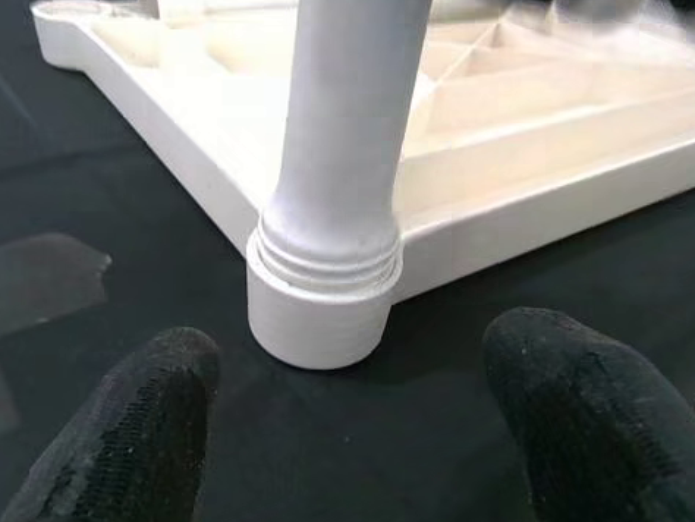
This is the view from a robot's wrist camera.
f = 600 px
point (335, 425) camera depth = 206 mm
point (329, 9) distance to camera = 148 mm
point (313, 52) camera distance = 156 mm
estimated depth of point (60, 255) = 265 mm
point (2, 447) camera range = 184 mm
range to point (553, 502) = 78 mm
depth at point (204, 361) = 94 mm
